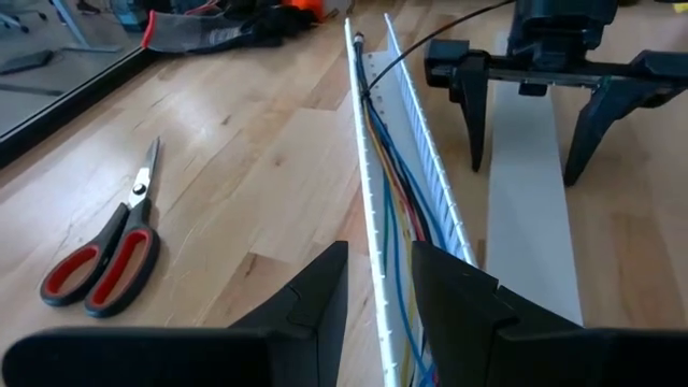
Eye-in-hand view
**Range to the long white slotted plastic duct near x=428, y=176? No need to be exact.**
Looks like 27 cm.

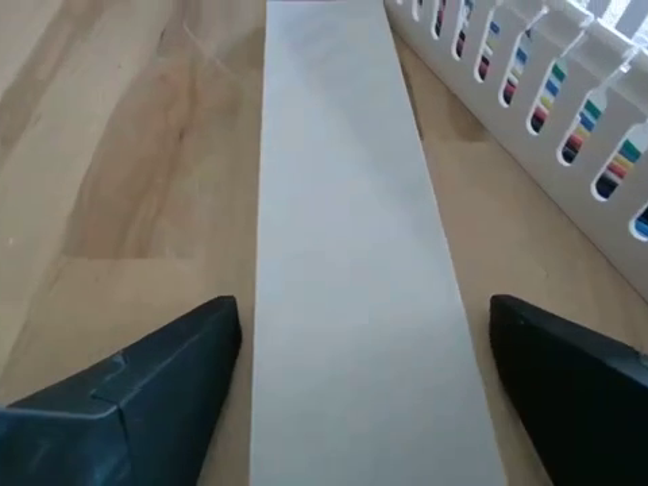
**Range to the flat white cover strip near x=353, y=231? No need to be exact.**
Looks like 11 cm.

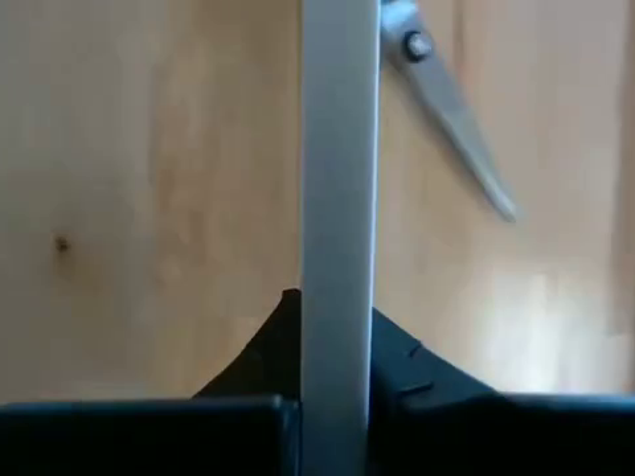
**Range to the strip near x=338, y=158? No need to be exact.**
Looks like 6 cm.

